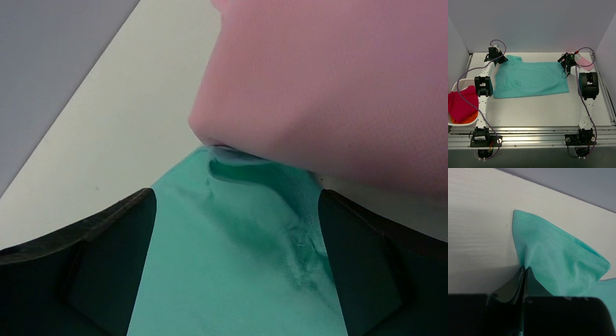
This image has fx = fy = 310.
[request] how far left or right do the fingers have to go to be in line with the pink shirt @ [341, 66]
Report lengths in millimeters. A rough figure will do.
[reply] Just about 39 mm right.
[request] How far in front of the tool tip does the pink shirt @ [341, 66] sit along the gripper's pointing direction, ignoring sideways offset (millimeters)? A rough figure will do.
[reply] 9 mm.
